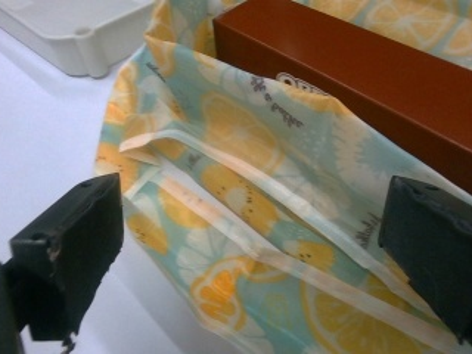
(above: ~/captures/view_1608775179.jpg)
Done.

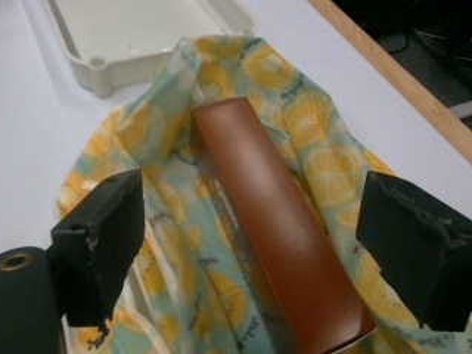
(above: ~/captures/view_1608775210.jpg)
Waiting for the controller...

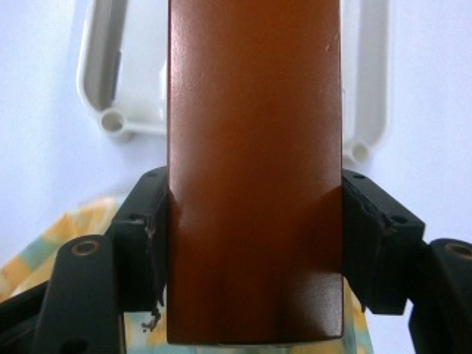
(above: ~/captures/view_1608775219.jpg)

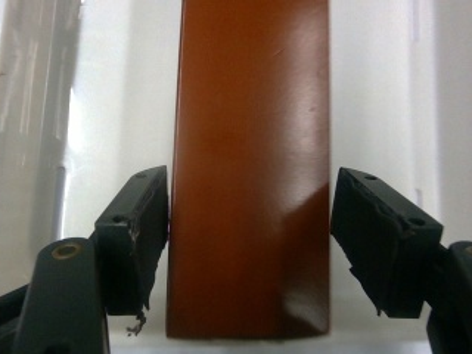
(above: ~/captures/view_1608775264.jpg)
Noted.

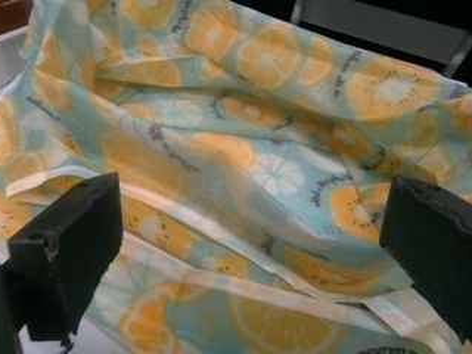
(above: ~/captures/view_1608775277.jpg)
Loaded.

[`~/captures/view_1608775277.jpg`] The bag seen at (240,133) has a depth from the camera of 247 millimeters.
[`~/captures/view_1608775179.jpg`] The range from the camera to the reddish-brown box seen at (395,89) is 152 millimeters.
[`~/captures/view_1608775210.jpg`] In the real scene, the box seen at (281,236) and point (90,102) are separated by 220 millimeters, point to point.
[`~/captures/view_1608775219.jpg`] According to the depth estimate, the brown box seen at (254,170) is 88 millimeters from the camera.
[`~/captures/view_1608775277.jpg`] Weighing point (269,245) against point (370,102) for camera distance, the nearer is point (269,245).
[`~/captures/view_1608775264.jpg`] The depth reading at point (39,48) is 124 millimeters.
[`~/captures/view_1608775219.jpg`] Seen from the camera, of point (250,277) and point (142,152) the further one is point (142,152).
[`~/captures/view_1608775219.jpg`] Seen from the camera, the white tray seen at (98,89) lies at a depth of 200 millimeters.
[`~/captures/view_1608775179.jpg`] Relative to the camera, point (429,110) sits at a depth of 142 millimeters.
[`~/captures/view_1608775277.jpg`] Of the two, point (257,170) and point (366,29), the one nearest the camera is point (257,170).
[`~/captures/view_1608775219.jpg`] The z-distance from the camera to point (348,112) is 258 millimeters.
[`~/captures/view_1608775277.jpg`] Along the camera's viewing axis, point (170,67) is 253 millimeters out.
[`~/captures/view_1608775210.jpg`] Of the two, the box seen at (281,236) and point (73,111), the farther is point (73,111).
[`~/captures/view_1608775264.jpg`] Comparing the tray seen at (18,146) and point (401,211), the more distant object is the tray seen at (18,146).
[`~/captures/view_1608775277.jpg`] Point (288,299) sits 143 millimeters from the camera.
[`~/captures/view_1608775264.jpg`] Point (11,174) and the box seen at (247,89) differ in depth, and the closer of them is the box seen at (247,89).
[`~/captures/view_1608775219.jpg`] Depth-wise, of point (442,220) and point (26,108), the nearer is point (26,108).
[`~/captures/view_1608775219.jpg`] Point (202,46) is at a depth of 89 millimeters.
